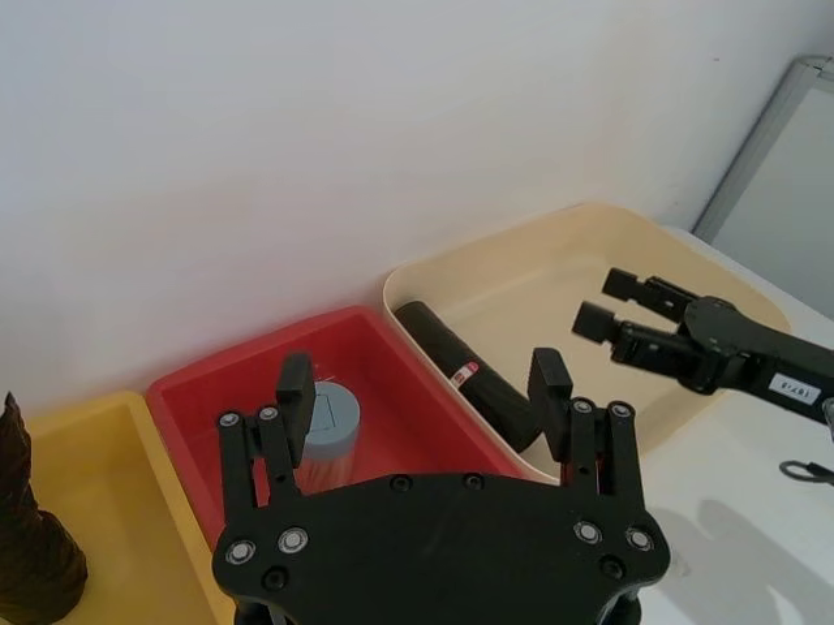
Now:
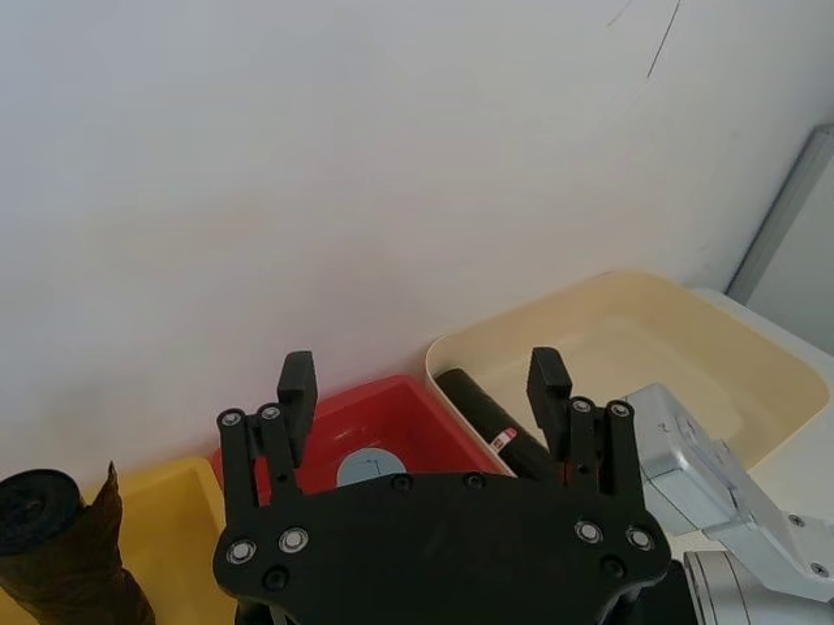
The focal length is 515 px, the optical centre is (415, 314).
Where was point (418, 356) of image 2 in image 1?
[375, 286]
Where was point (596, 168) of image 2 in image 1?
[571, 84]
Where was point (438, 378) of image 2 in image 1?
[397, 311]
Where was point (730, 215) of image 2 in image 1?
[704, 148]
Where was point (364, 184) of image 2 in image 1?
[309, 81]
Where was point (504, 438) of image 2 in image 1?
[466, 372]
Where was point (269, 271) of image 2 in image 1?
[200, 182]
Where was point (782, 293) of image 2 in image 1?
[748, 233]
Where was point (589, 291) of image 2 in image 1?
[558, 222]
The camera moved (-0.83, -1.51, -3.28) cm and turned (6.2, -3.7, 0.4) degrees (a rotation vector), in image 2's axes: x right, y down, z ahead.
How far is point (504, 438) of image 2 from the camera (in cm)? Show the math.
In image 1: (466, 372)
Lens distortion: small
Without the rotation = (466, 372) rotated by (-6.2, 3.7, -0.4) degrees = (502, 430)
Parallax in y = 430 - 438 = -8 px, too small to triangulate
Depth by eye ≈ 44.8 cm
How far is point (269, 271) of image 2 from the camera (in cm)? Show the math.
In image 1: (200, 182)
Lens distortion: small
Without the rotation = (200, 182) rotated by (-6.2, 3.7, -0.4) degrees = (241, 244)
Parallax in x = 241 - 269 = -28 px
Pixels from centre = 241 - 415 = -174 px
Depth = (focal length * move right - pixels from centre * move ahead) / parallax = (515 * (-0.83) - (-174) * (-3.28)) / (-28) = (-427.45 - 570.72) / (-28) = -998.17 / (-28) = 35.6 cm
